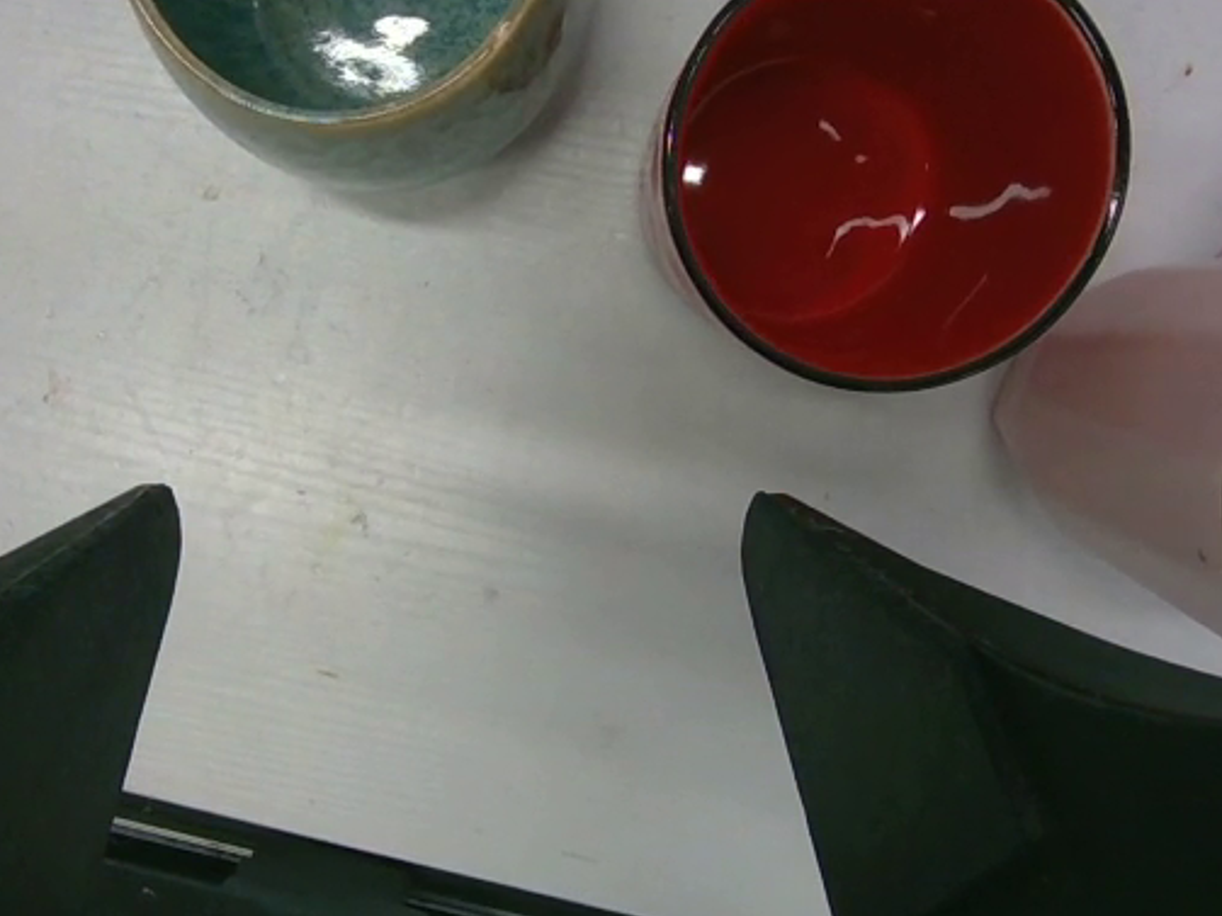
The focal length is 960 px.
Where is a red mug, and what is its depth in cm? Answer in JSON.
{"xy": [890, 171], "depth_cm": 25.8}
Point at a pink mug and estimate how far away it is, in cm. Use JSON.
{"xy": [1128, 414], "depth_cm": 19.4}
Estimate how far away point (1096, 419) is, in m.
0.204
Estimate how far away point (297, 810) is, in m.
0.302
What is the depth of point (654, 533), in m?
0.281
